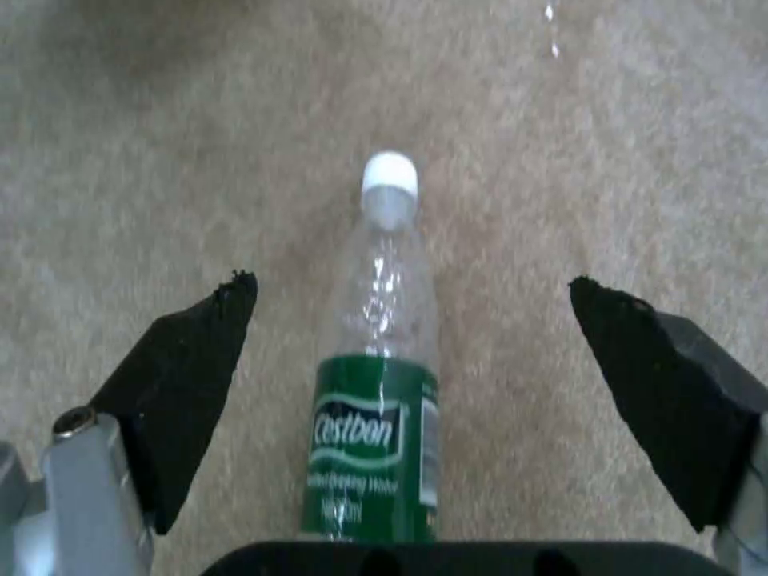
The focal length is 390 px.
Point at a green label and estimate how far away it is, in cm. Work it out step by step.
Pixel: (372, 470)
Opposite edges: (309, 443), (437, 455)
Span in the image = √((437 − 309)² + (455 − 443)²) = 129 px
Physical span ≈ 5.5 cm
Distance from the camera = focal length × physical span / span in the image = 390 × 5.5 / 129 = 16.6 cm
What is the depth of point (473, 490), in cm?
21.5
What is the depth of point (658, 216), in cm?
28.3
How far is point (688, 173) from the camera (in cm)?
29.7
